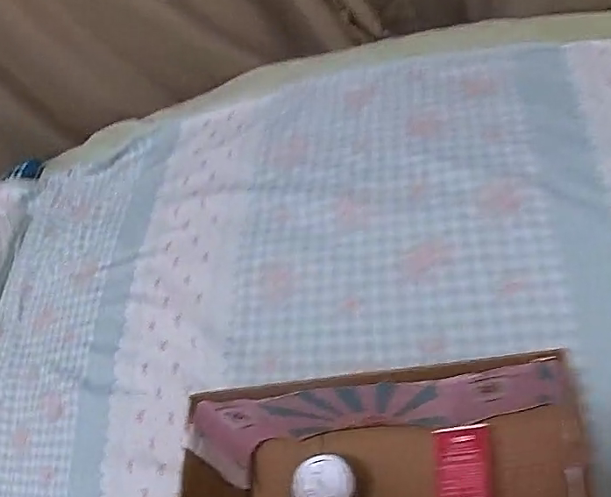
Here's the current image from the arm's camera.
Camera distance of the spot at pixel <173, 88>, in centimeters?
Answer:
About 97.5 centimeters
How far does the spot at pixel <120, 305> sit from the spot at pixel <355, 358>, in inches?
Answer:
About 14.2 inches
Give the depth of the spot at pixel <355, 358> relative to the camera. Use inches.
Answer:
About 20.1 inches
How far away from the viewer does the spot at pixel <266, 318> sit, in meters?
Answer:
About 0.585 meters
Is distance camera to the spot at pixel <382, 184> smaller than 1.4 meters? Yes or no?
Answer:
Yes
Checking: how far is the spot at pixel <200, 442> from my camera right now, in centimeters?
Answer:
About 43.9 centimeters
